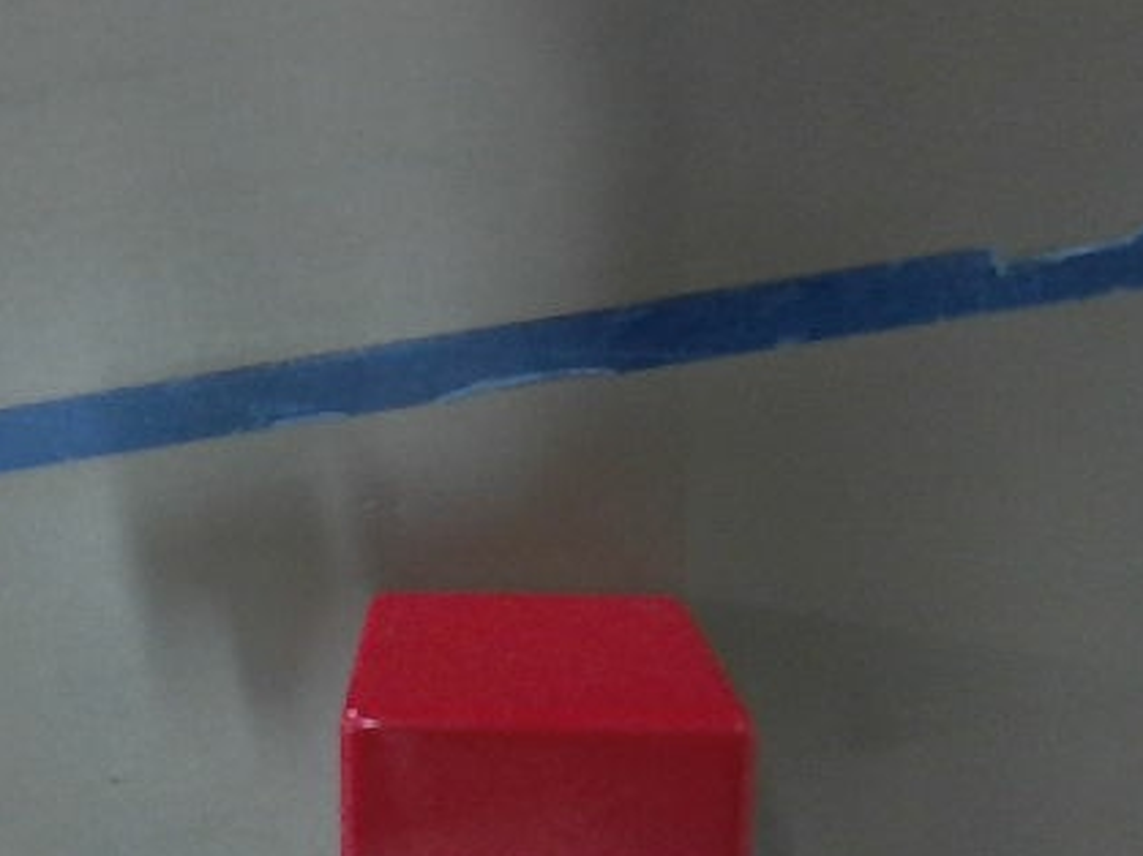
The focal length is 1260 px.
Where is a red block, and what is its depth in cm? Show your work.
Pixel: (544, 748)
Edge pixels: (344, 827), (745, 840)
Span in pixels = √((745 − 344)² + (840 − 827)²) = 401 px
Physical span ≈ 4.7 cm
Depth = focal length × physical span ÷ span in pixels = 1260 × 4.7 ÷ 401 = 14.8 cm
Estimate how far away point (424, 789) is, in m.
0.149
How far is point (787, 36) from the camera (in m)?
0.180
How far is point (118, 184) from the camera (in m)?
0.189
